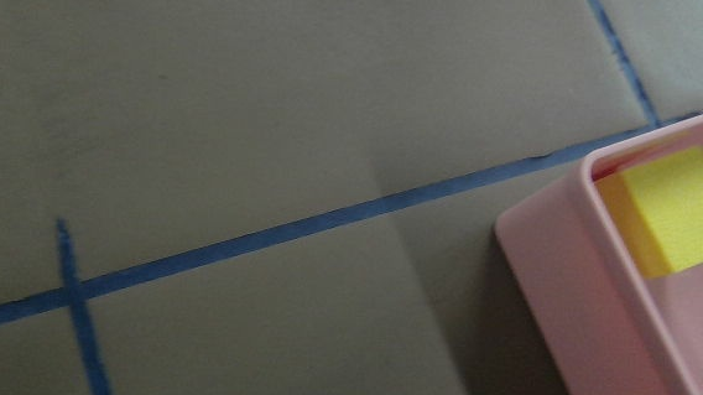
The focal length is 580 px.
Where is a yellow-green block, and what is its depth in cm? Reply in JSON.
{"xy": [655, 197], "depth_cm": 32.3}
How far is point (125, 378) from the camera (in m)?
0.299
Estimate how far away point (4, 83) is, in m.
0.329
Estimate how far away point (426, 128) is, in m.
0.365
